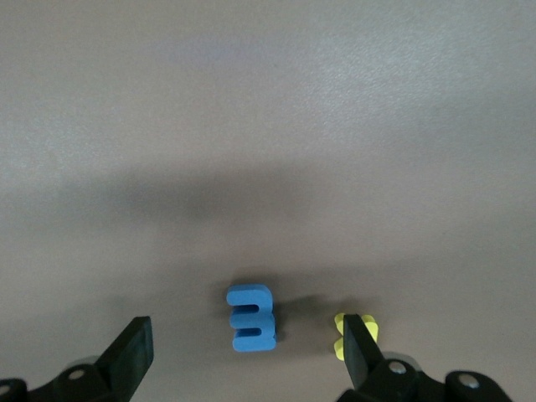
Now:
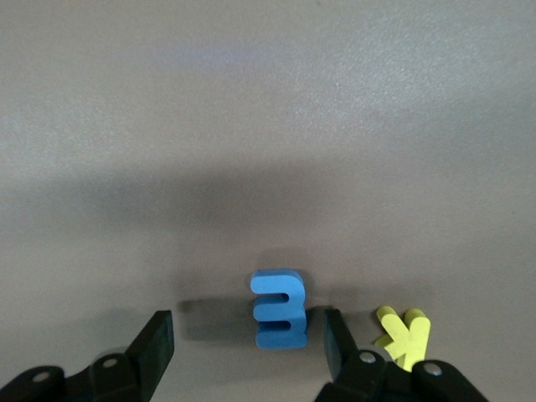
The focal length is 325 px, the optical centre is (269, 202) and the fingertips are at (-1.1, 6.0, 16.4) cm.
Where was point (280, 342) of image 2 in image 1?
[252, 346]
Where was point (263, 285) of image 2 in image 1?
[237, 298]
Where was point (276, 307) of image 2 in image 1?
[248, 317]
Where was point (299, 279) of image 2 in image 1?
[268, 292]
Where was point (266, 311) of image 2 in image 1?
[240, 319]
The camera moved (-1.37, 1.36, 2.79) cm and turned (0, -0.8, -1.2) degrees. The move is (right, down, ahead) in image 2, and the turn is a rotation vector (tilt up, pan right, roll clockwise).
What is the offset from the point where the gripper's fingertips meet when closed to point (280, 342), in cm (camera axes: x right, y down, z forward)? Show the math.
In image 1: (252, 346)
Lens distortion: small
Without the rotation = (252, 346) rotated by (0, 0.8, 1.2) degrees = (254, 346)
Shift in x = 254 - 280 = -26 px
Pixels from centre = 254 - 269 = -15 px
Depth = (focal length × move right - pixels from centre × move ahead) / shift = (325 × (-1.37) - (-15) × 2.79) / (-26) = (-445.25 - (-41.85)) / (-26) = -403.4 / (-26) = 15.5 cm
Right of the camera = (x - centre x) × depth / focal length = (280 - 269) × 15.5 / 325 = 0.5 cm
Down from the camera = (y - centre y) × depth / focal length = (342 - 202) × 15.5 / 325 = 6.7 cm
From the fingertips = (right, down, depth) - fingertips = (0.5, 6.7, 15.5) - (-1.1, 6.0, 16.4) = (1.6, 0.7, -0.9) cm
Between the fingers? yes
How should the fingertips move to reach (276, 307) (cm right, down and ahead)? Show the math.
In image 1: (248, 317)
Lens distortion: small
Without the rotation = (248, 317) rotated by (0, 0.8, 1.2) degrees = (250, 316)
Shift in x = 250 - 276 = -26 px
Pixels from centre = 250 - 269 = -19 px
Depth = (focal length × move right - pixels from centre × move ahead) / shift = (325 × (-1.37) - (-19) × 2.79) / (-26) = (-445.25 - (-53.01)) / (-26) = -392.24 / (-26) = 15.1 cm
Right of the camera = (x - centre x) × depth / focal length = (276 - 269) × 15.1 / 325 = 0.3 cm
Down from the camera = (y - centre y) × depth / focal length = (307 - 202) × 15.1 / 325 = 4.9 cm
From the fingertips = (right, down, depth) - fingertips = (0.3, 4.9, 15.1) - (-1.1, 6.0, 16.4) = (1.4, -1.1, -1.3) cm
Between the fingers? maybe
